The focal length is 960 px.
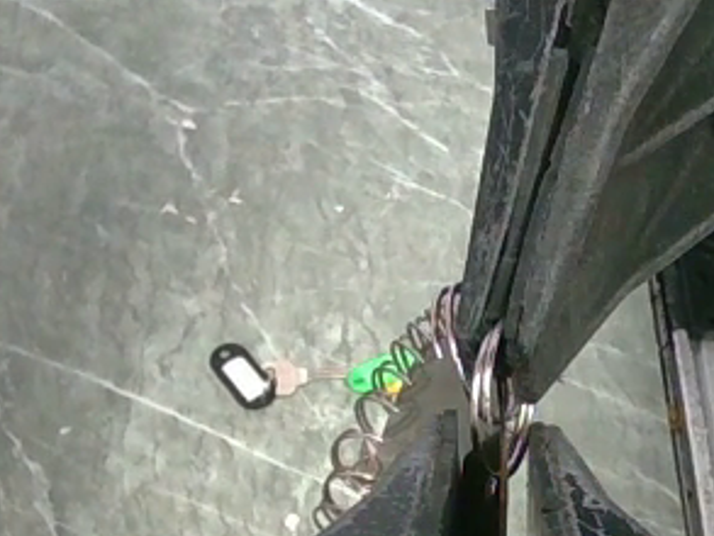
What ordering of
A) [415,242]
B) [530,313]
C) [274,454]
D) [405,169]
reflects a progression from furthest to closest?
[405,169] > [415,242] > [274,454] > [530,313]

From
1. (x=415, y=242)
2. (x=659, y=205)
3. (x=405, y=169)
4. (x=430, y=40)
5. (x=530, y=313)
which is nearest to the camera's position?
(x=530, y=313)

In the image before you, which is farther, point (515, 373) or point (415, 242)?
point (415, 242)

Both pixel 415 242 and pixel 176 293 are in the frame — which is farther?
pixel 415 242

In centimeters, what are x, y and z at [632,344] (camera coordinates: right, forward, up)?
(17.9, 60.2, -5.0)

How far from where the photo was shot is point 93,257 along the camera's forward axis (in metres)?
0.609

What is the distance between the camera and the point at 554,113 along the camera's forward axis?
0.443ft

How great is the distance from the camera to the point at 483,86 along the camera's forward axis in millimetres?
742

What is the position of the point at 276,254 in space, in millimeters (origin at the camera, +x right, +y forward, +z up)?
(-49, 622, 8)

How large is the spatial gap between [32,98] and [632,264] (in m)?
0.605

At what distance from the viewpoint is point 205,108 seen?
69.6 cm

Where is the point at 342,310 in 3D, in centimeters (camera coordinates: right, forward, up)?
(-0.8, 59.9, -2.7)

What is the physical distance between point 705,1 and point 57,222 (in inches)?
20.79

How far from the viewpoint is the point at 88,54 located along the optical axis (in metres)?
0.720

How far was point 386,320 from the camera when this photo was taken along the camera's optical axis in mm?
596

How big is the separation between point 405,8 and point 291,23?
0.096m

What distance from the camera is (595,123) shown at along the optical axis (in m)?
0.131

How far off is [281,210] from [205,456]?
0.183 metres

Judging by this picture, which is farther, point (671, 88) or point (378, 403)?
point (378, 403)

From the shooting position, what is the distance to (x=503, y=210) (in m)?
0.135

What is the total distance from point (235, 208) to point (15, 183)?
0.134 metres

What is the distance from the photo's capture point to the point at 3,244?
1.995 ft
